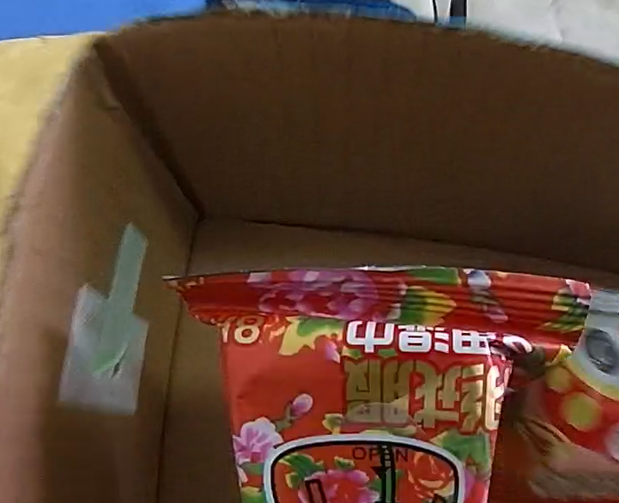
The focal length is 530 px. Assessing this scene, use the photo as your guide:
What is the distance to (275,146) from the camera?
0.494 feet

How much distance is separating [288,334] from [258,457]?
0.02 m

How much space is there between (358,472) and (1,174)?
21.9 cm

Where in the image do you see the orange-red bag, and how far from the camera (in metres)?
(601, 411), 0.128 metres

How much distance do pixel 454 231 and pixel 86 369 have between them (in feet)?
0.42

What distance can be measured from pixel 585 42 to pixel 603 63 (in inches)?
26.11

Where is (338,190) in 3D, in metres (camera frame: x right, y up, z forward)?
(0.009, 0.020, 0.170)

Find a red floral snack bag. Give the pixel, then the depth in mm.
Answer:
(361, 497), 88 mm

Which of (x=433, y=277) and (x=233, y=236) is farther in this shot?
(x=233, y=236)

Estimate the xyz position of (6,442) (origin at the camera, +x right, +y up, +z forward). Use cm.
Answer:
(-6.5, -3.6, 9.3)

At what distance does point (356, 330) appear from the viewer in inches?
3.60

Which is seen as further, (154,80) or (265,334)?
(154,80)

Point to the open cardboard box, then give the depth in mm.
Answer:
(439, 153), 143 mm

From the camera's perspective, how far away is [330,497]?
0.09m

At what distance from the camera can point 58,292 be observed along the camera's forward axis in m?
0.11

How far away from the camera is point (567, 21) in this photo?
0.64 metres

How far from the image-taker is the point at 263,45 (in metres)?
0.11

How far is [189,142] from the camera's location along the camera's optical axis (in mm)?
150

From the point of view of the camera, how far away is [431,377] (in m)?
0.09

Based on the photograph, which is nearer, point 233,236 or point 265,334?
point 265,334
